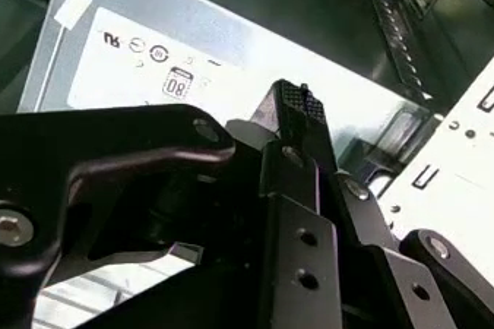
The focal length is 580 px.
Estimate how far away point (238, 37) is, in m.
0.202
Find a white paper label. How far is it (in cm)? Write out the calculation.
Location: (130, 65)
Edges: (81, 55), (232, 105)
Size in pixels = √((232 − 81)² + (105 − 55)²) = 159 px
True size ≈ 5.8 cm
Depth = focal length × true size ÷ size in pixels = 580 × 5.8 ÷ 159 = 21.2 cm
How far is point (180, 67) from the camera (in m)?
0.210
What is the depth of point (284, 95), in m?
0.154
